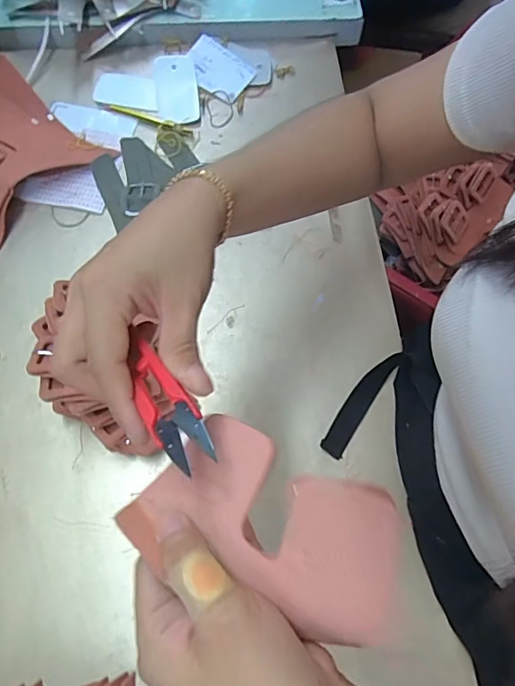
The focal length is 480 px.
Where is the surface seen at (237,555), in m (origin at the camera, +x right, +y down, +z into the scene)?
(-0.009, 0.098, 0.222)

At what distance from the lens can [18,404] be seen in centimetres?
46.9

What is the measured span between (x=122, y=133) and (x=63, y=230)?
146 millimetres

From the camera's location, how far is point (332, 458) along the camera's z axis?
456 millimetres

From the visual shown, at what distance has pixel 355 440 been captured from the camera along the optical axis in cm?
46.1

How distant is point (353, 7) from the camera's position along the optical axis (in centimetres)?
65.3

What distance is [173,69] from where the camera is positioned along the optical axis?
2.049 ft

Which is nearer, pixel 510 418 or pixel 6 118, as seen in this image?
pixel 510 418

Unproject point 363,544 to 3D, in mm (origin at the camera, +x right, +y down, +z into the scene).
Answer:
(44, 83, 200)

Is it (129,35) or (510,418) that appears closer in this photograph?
(510,418)

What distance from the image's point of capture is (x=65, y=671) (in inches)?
15.39

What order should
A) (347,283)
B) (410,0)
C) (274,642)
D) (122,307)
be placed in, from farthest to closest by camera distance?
(410,0)
(347,283)
(122,307)
(274,642)

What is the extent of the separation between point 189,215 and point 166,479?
14.0cm

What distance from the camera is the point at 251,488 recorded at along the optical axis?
0.237 m

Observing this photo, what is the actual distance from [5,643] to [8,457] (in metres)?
0.153

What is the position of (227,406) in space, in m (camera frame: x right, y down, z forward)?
(-0.030, 0.062, 0.473)

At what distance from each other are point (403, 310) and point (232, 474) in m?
0.519

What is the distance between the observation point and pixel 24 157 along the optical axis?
0.548m

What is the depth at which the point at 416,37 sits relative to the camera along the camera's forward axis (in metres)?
1.005

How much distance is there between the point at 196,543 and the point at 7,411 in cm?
33.2

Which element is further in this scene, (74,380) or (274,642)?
(74,380)

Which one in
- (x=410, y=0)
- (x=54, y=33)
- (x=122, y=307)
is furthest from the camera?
(x=410, y=0)

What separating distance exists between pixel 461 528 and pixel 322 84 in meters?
0.559
